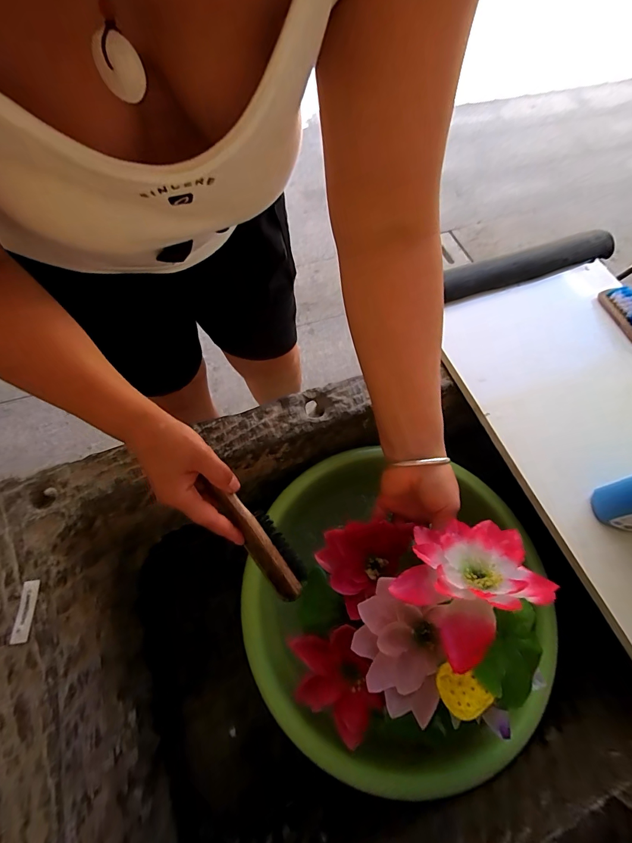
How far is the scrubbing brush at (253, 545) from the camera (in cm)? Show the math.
Opposite edges: (199, 475), (295, 600)
True size parallel to the image plane ≈ 16.3 cm
Size in the image = sqrt((295 - 199)^2 + (600 - 475)^2) = 158 px
Focal length ≈ 370 px
Distance from the camera = focal length * true size / size in the image = 370 * 16.3 / 158 = 38.2 cm
